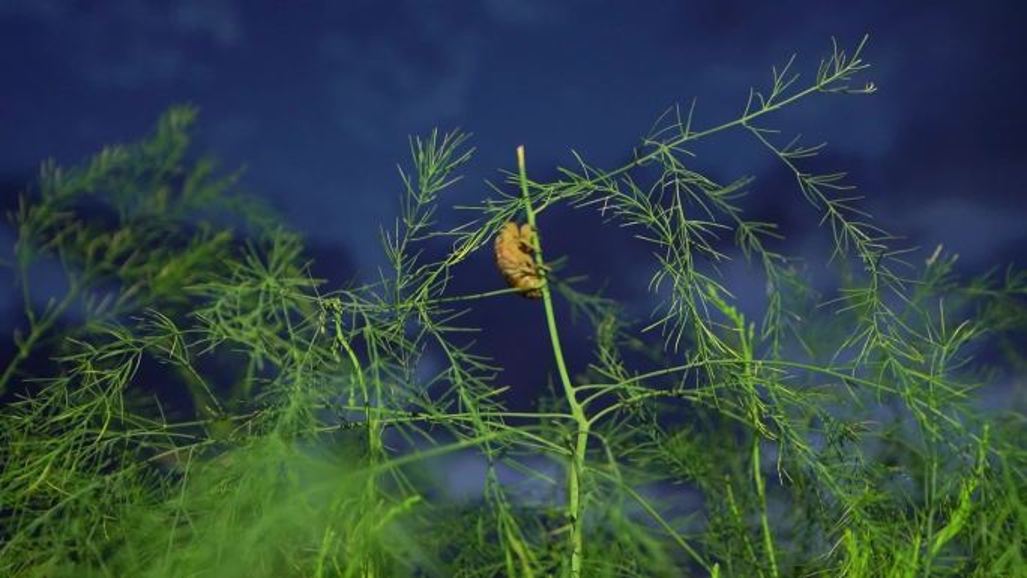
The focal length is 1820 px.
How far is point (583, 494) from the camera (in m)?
0.636
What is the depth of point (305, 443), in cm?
66.8
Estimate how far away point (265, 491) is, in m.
0.650
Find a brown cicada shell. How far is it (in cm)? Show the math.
Position in the image: (518, 260)
Edges: (506, 222), (532, 298)
Size in the image = √((532 - 506)² + (298 - 222)²) = 80 px
True size ≈ 2.9 cm
Depth = focal length × true size / size in the image = 1820 × 2.9 / 80 = 66.0 cm
